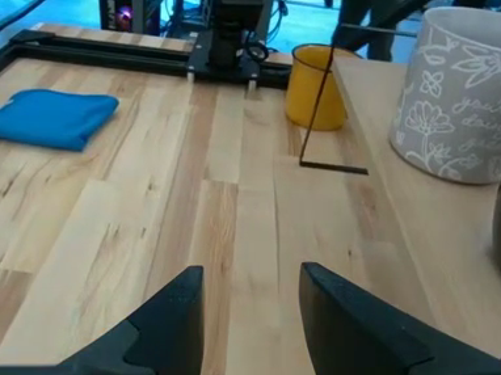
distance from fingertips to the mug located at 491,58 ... 231 mm
